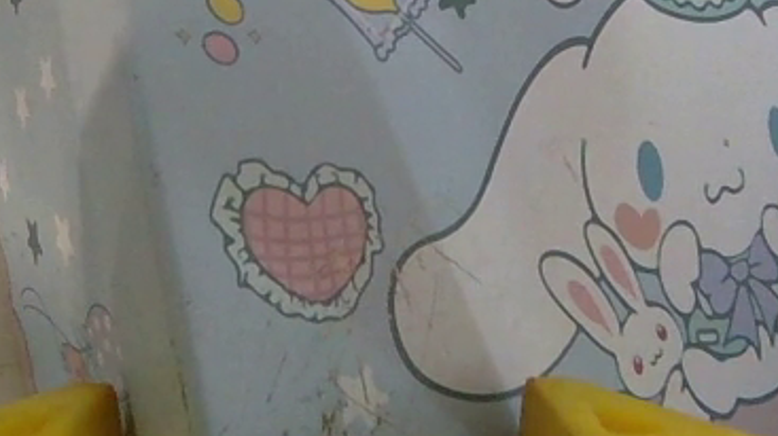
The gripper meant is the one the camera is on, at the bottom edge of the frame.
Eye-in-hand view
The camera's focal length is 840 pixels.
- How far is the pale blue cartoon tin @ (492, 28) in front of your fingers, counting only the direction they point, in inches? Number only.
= 1.1
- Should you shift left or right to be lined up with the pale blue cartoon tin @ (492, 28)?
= right
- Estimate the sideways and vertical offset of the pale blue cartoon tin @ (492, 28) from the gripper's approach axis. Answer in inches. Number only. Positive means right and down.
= 0.8, -1.5
